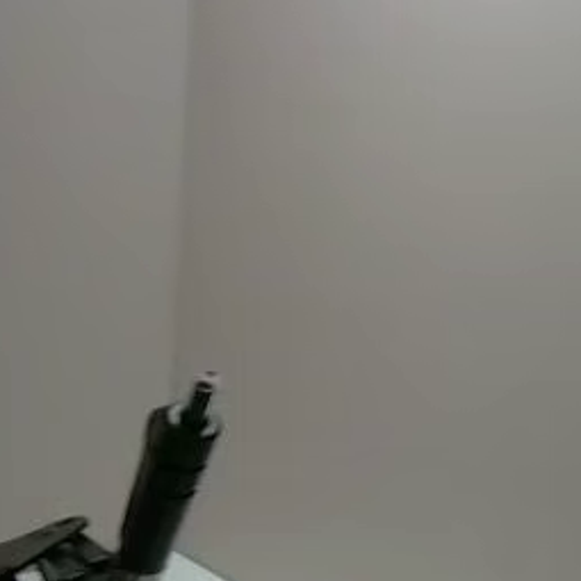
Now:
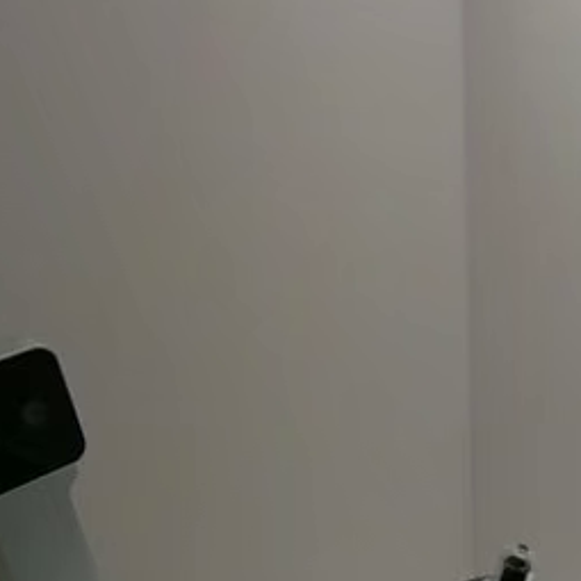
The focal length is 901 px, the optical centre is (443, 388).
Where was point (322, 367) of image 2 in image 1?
[16, 266]
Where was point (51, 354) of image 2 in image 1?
out of view
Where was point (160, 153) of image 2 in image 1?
out of view
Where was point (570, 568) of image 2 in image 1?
[262, 480]
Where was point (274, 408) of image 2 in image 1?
out of view
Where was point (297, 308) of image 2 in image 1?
out of view
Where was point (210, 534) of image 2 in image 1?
out of view
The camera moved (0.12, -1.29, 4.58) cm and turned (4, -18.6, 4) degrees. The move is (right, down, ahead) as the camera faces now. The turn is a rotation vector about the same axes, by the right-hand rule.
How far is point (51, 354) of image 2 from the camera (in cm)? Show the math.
In image 1: out of view, so can't triangulate
Depth by eye ≈ 28.8 cm
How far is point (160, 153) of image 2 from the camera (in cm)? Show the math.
In image 1: out of view, so can't triangulate
Depth by eye ≈ 73.9 cm
